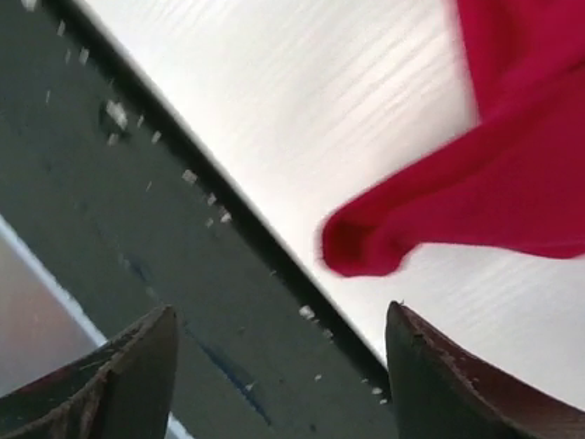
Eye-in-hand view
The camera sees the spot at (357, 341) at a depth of 23.3 centimetres.
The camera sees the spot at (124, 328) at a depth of 28.7 centimetres.
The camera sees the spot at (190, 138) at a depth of 23.7 centimetres.
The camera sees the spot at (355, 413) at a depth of 24.4 centimetres.
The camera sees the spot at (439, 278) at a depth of 20.6 centimetres.
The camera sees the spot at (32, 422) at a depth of 7.2 centimetres.
